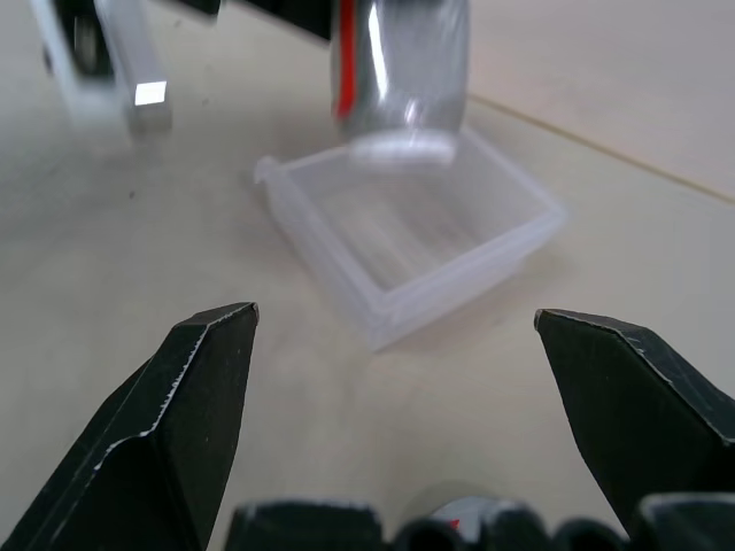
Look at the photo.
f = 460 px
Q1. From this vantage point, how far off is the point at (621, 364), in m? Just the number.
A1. 0.073

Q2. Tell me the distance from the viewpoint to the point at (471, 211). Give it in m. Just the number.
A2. 0.226

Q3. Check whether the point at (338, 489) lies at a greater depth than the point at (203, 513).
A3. yes

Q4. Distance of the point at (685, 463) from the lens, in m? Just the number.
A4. 0.061

